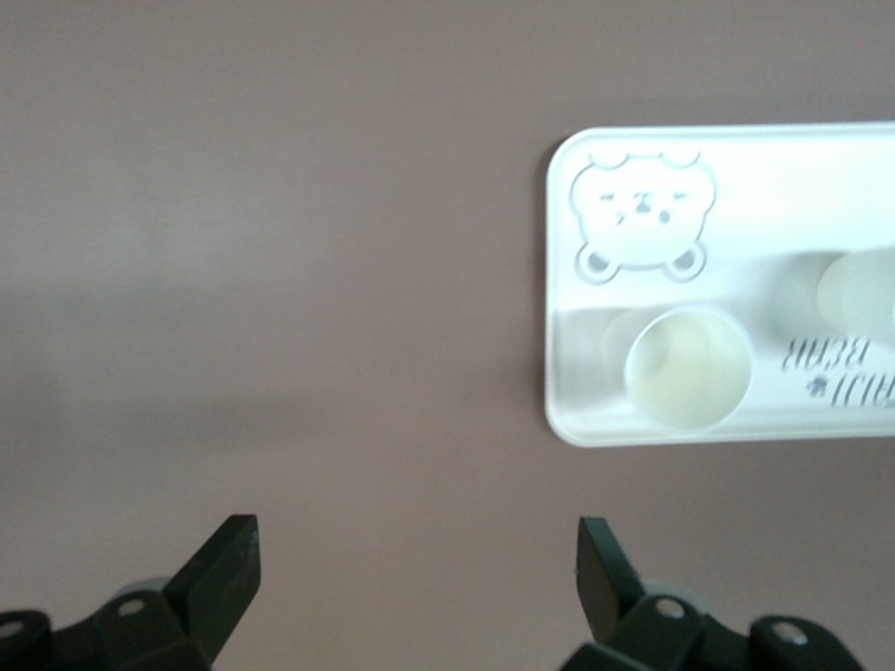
If the wrist turned the camera toward the cup, would it be turning right or left?
Options: right | left
right
Suppose the image is cut down the middle and the two halves trade places. Would the cup then sit in the left-hand half?
Options: no | yes
yes
